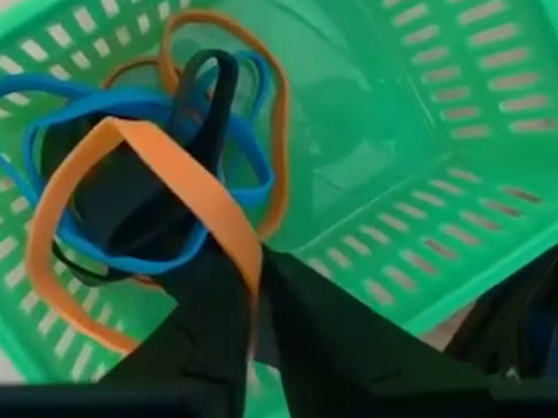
If I'm looking through this camera, how far away is the green basket @ 475,76? Use m.
0.161
depth of the spot at pixel 164,237
Use m.
0.130
Which object, the spot at pixel 135,198 or the spot at pixel 303,230, has more distance to the camera?
spot at pixel 303,230
I want the one farther from the camera, the spot at pixel 68,34 or the spot at pixel 328,105.
spot at pixel 328,105
